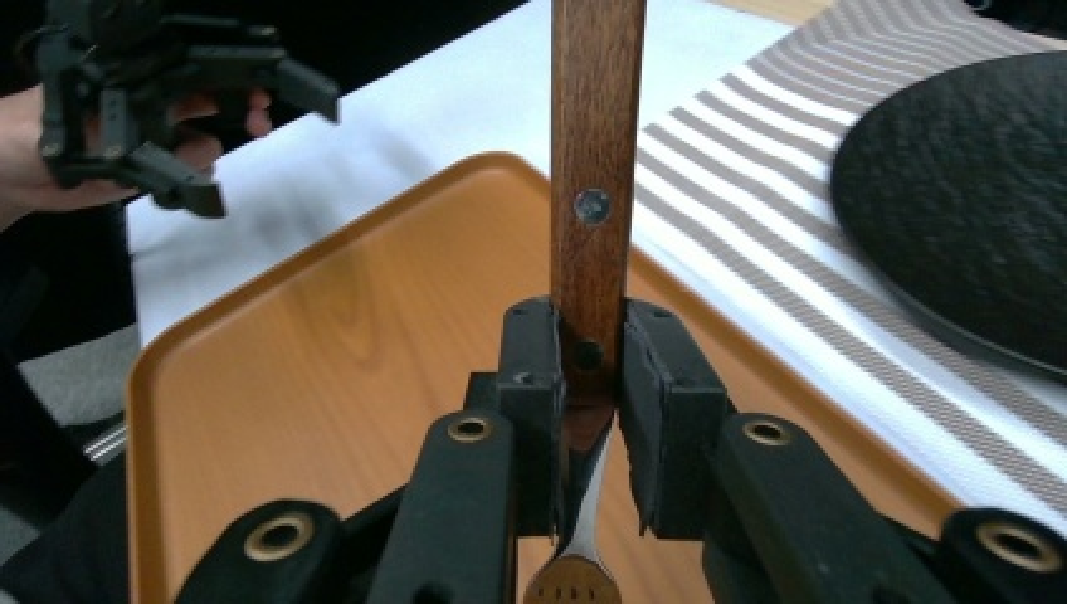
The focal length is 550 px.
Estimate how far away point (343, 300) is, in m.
0.322
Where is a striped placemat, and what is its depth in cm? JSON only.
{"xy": [736, 222], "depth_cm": 29.1}
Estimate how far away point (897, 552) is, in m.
0.049
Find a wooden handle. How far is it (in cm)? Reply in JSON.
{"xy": [597, 28], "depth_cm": 7.8}
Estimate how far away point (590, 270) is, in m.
0.087
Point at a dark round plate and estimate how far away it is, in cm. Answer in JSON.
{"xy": [949, 162], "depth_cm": 27.0}
